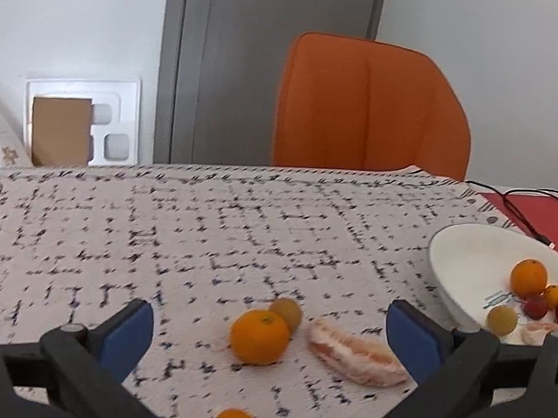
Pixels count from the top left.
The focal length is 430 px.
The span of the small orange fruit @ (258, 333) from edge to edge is thirty-nine millimetres.
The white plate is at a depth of four hundred eleven millimetres.
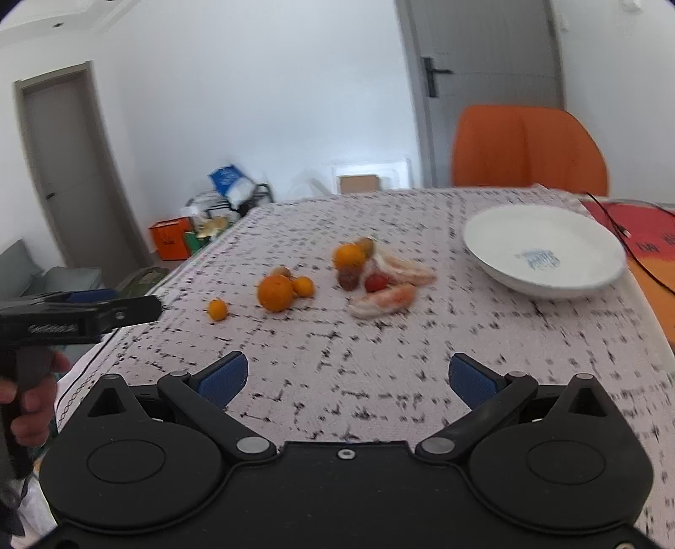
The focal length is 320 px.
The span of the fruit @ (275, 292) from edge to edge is forty millimetres.
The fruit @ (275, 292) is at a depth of three hundred thirty-six millimetres.
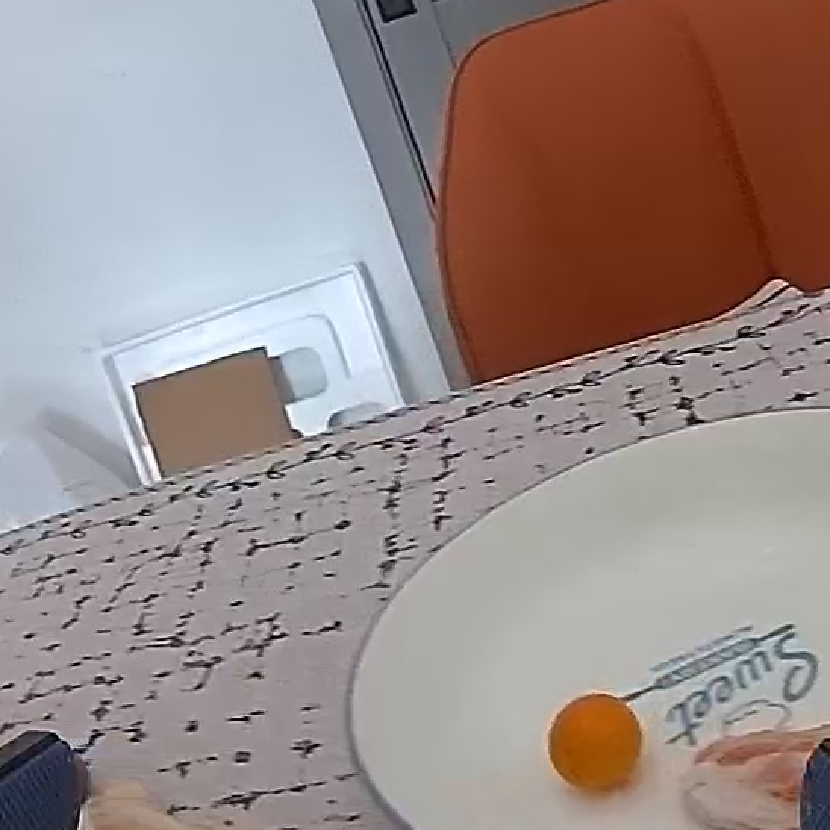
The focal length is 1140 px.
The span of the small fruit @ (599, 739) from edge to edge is twenty-four millimetres.
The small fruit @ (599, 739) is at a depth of two hundred eighty-three millimetres.
